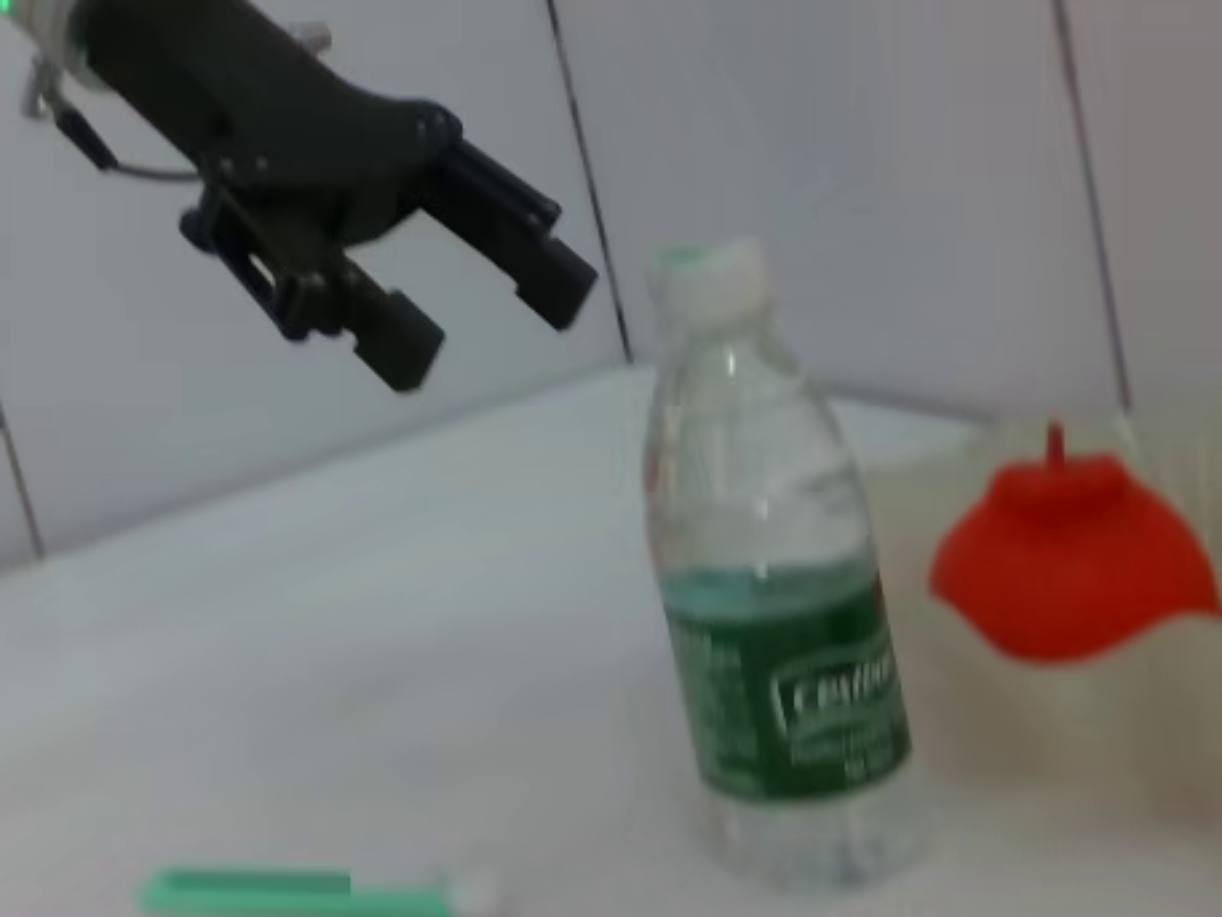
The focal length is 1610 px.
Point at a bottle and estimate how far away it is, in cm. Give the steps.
Location: (755, 498)
Endpoints: (661, 587), (871, 548)
Span in pixels = √((871 - 661)² + (587 - 548)²) = 214 px
Actual span ≈ 5.6 cm
Distance from the camera = focal length × actual span / span in pixels = 1610 × 5.6 / 214 = 42.1 cm
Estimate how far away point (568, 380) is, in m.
1.069
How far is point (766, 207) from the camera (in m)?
0.916
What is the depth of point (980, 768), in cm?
48.1
